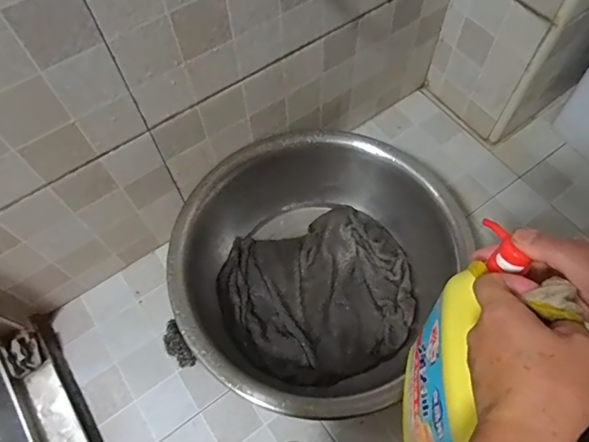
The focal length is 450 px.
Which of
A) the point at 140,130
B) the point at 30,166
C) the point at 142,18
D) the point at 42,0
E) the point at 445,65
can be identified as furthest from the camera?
the point at 445,65

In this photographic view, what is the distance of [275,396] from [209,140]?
1.289 feet

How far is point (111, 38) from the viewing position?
19.39 inches

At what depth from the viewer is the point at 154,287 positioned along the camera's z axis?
0.81 metres

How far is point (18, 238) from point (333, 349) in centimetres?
49.4

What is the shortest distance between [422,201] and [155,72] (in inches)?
17.78

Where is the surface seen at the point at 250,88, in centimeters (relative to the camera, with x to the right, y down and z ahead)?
(-6.5, -19.8, 67.3)

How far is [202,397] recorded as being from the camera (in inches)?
28.83

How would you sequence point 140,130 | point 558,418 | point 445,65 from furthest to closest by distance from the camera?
point 445,65 → point 140,130 → point 558,418

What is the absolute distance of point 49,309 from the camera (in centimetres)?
77.0

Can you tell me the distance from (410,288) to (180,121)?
0.47m

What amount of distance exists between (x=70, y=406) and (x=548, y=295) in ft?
2.25

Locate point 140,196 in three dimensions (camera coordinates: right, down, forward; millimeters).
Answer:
(-254, -40, 745)

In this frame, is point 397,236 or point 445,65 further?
point 445,65

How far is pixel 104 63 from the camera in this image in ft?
1.67

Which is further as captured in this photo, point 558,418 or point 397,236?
point 397,236

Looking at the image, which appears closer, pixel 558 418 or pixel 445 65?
pixel 558 418

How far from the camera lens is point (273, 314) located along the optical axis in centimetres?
77.3

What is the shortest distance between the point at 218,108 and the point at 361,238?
34.8 cm

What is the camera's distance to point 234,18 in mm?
566

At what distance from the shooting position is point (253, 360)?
2.307 feet

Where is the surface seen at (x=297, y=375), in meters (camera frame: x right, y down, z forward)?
(0.004, 0.240, 0.699)

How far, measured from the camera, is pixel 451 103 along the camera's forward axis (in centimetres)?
97.4
